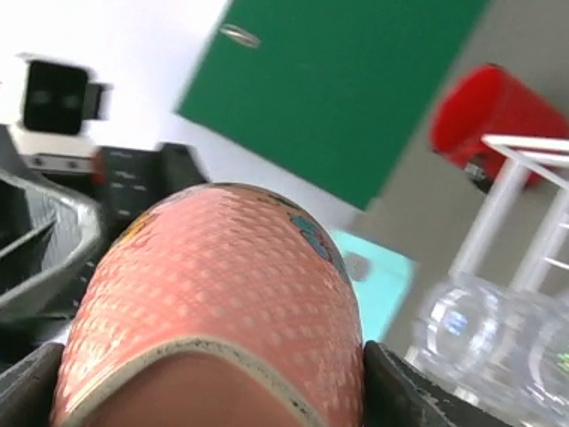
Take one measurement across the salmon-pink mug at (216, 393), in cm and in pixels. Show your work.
True size ≈ 5.8 cm
Edge pixels: (63, 365), (360, 421)
Size in pixels = √((360 − 63)² + (421 − 365)²) = 302 px
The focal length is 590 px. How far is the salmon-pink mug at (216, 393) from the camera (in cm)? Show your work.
Depth = focal length × true size ÷ size in pixels = 590 × 5.8 ÷ 302 = 11.3 cm
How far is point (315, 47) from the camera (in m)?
0.714
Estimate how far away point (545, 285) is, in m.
0.464
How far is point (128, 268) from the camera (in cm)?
12.7
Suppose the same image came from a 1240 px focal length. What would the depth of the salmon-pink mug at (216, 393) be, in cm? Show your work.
Depth = focal length × true size ÷ size in pixels = 1240 × 5.8 ÷ 302 = 23.8 cm
